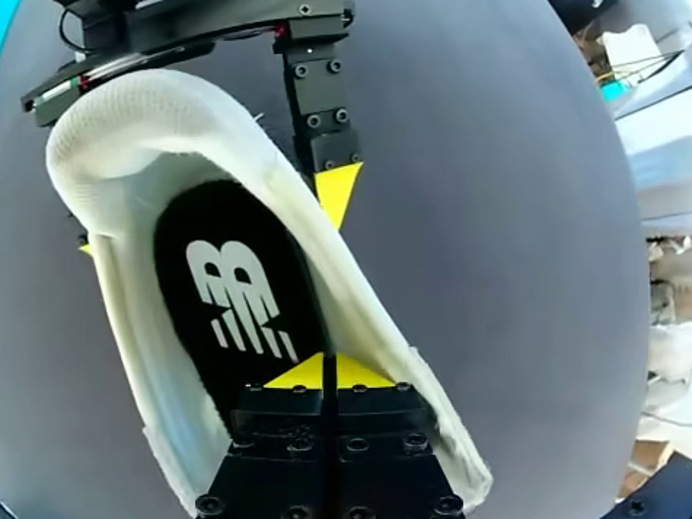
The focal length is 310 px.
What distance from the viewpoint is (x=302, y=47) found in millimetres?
92

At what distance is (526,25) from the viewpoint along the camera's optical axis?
0.21 metres

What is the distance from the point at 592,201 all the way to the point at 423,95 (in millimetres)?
190

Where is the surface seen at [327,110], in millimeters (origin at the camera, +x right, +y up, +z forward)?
(-7, 56, 105)

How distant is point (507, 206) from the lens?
0.624 feet

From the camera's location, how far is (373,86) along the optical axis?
6.75 inches

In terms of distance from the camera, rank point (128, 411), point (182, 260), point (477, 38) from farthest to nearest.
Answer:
point (477, 38) → point (128, 411) → point (182, 260)

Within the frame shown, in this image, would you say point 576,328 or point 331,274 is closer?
point 331,274

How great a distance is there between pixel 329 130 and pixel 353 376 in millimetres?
89

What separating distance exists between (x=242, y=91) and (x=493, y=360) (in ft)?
0.78

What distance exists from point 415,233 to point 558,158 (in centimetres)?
15.9

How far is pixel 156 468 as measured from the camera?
14.0 centimetres

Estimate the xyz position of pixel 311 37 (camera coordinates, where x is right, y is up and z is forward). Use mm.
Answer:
(-11, 77, 86)

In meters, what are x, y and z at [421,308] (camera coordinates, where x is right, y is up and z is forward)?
(0.044, -0.029, 0.175)

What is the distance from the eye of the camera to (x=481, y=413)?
18.6cm

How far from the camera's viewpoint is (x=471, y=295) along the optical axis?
0.18 meters

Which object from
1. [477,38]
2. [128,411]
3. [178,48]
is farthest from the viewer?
[477,38]

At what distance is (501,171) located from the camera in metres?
0.19

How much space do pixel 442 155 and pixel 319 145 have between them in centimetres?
10.3

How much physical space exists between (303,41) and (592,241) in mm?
276

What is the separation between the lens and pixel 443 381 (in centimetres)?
17.9

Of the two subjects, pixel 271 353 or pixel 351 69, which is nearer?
pixel 271 353

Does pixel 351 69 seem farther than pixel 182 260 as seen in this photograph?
Yes
